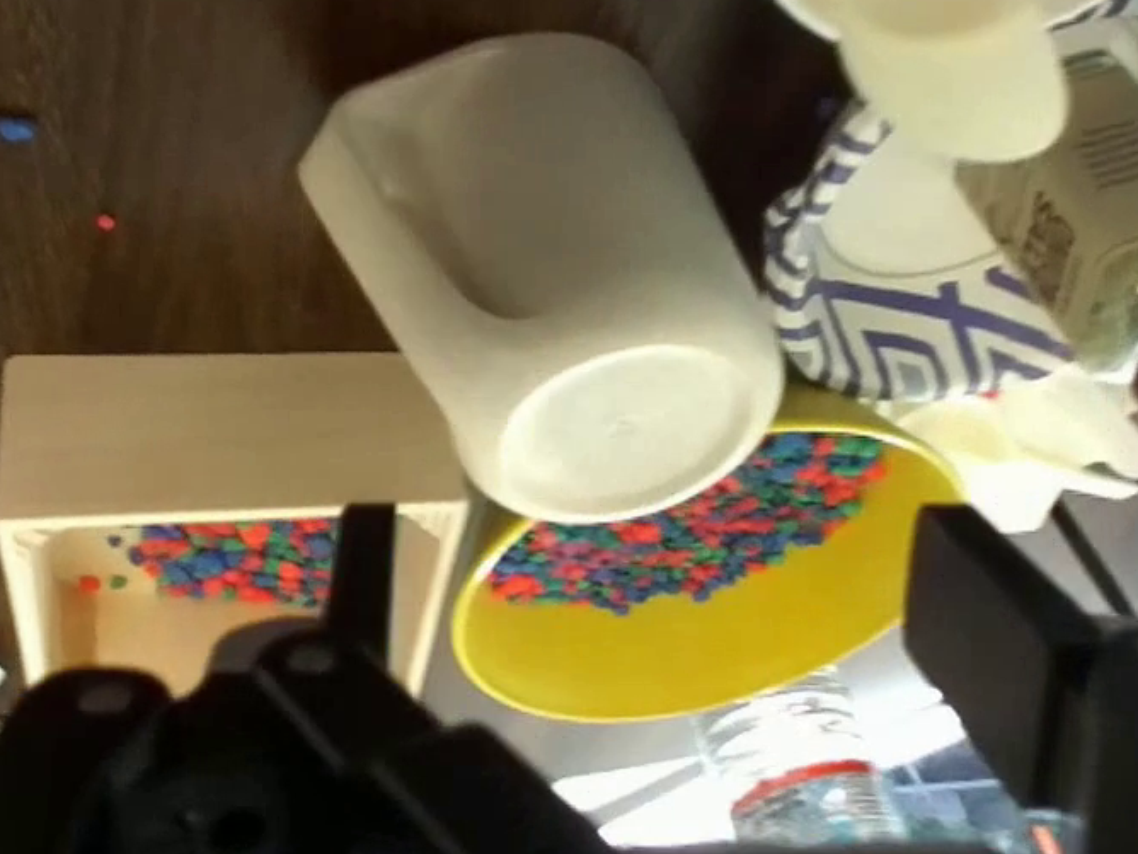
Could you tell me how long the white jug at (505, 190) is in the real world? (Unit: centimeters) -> 12.7 cm
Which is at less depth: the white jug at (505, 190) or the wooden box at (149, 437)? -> the white jug
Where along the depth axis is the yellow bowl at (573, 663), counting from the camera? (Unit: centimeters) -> 51.8 cm
